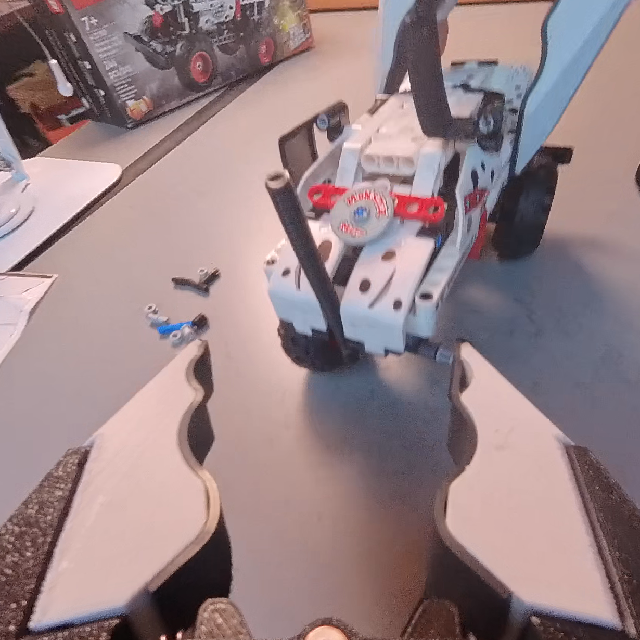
**Question:** Give an estimate of the distance between the surface at (626, 358) and the surface at (522, 622). (in centimeters) No need to be exact.
**Answer:** 20 cm.

**Question:** What's the distance from my viewpoint to the surface at (39, 347)? (in centimeters) No need to be exact.
**Answer:** 30 cm.

**Question:** Work out how far the surface at (522, 622) is from the camera's viewpoint. (in centimeters) No need to be exact.
**Answer:** 5 cm.

**Question:** Say whether the surface at (626, 358) sits closer to the lens than the surface at (629, 458) does. True or false?
**Answer:** False.

**Question:** How far do you reckon the surface at (30, 60) is from the surface at (629, 458)? (in centimeters) No need to be exact.
**Answer:** 213 cm.

